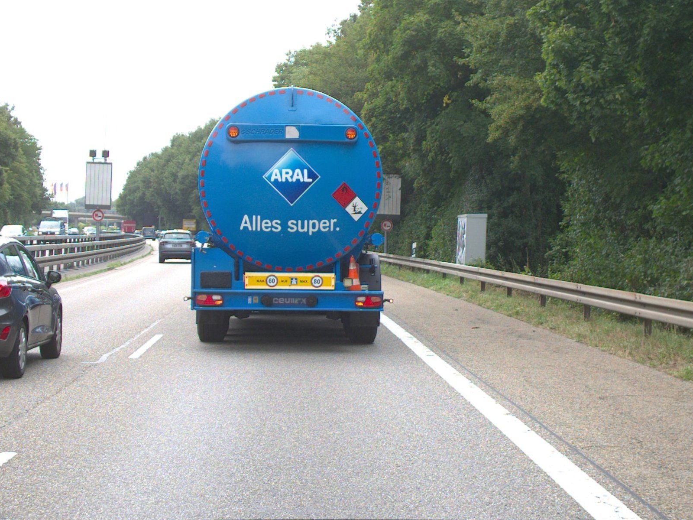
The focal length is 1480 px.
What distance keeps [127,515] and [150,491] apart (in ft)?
2.42

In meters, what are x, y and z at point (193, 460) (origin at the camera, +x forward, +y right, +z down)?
(9.88, -1.02, 1.33)

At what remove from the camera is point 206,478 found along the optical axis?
917cm

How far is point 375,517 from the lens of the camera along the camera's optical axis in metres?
8.02

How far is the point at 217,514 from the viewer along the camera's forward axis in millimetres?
8131

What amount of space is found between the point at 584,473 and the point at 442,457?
3.52 feet

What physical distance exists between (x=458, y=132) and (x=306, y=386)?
35.0 meters

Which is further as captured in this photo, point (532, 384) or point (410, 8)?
point (410, 8)

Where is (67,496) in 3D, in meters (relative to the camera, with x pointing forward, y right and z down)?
(8.49, -1.60, 1.35)

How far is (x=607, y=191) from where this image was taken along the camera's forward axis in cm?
3693

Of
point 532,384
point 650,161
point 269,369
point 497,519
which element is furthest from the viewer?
point 650,161

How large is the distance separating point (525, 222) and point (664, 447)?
38272 mm

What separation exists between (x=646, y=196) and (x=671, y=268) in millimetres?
3078

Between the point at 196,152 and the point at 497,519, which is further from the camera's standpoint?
the point at 196,152

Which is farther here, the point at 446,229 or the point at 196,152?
the point at 446,229

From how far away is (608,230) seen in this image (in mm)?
36193

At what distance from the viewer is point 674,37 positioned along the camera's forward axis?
25233 mm

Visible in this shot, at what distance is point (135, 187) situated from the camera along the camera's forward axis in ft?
243

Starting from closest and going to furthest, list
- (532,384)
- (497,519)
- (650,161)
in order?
(497,519) → (532,384) → (650,161)

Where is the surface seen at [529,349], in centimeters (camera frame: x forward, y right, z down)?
(2003, 246, 120)

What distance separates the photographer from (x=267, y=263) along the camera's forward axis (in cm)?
1845

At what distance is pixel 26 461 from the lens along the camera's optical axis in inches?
383

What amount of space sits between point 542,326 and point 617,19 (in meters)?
5.64
